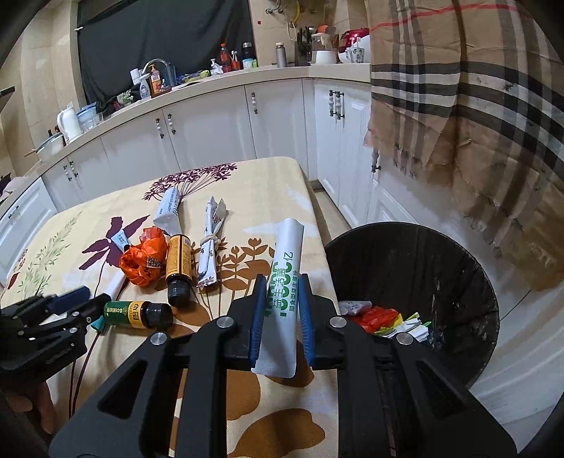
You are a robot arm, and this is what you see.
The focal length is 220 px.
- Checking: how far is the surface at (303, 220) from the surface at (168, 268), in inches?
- 5.5 in
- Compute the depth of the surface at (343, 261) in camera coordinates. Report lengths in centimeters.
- 32.1 cm
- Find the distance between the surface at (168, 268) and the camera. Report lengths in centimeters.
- 16.7 cm
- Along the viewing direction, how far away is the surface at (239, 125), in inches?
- 40.6 in
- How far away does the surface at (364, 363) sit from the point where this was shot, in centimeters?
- 5.4 cm
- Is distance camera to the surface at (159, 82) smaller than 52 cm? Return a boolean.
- False
